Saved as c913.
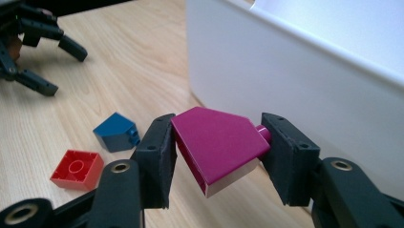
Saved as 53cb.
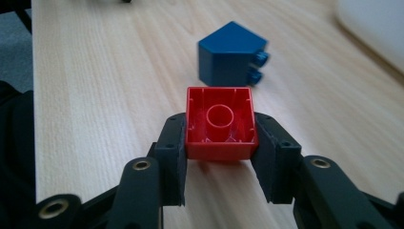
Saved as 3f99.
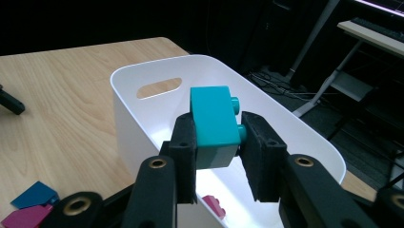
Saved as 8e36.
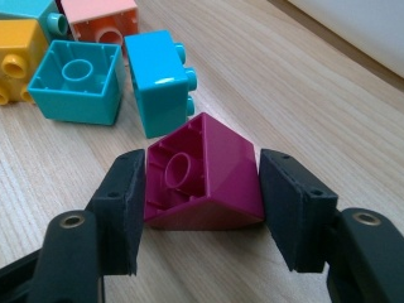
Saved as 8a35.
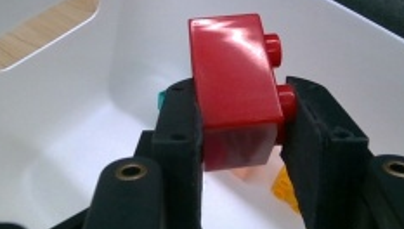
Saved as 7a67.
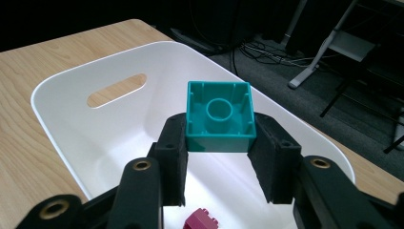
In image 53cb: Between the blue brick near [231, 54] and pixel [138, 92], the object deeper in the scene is pixel [138, 92].
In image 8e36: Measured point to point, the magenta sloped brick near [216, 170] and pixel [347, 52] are 13.3 centimeters apart.
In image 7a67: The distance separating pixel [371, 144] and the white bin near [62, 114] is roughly 174.5 centimeters.
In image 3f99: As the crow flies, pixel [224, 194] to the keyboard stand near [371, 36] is 147.5 centimeters.
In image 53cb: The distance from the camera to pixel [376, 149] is 11.7 centimeters.
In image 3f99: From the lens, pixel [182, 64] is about 32.3 centimeters away.
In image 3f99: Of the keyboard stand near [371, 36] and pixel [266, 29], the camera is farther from pixel [266, 29].
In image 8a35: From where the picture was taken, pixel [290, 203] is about 27.4 centimeters away.
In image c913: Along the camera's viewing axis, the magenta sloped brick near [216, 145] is 8.4 centimeters out.
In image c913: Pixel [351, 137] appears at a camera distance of 11.8 centimeters.
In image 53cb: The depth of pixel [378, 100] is 13.6 centimeters.
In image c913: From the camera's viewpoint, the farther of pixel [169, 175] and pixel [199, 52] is pixel [199, 52].
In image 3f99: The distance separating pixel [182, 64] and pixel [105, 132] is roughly 18.0 centimeters.
